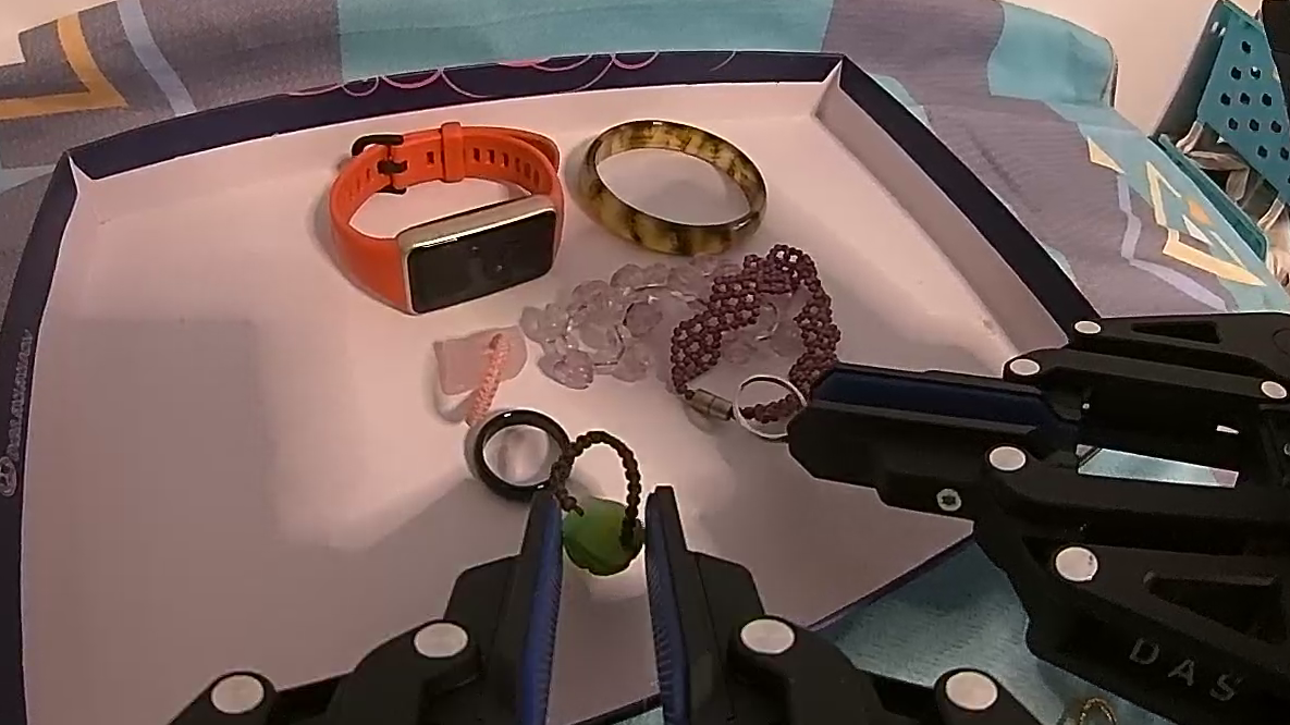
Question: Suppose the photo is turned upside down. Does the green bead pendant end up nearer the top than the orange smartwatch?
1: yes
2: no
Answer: 1

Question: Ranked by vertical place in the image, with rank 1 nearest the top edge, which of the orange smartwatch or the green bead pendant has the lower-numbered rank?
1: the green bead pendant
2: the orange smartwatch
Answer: 2

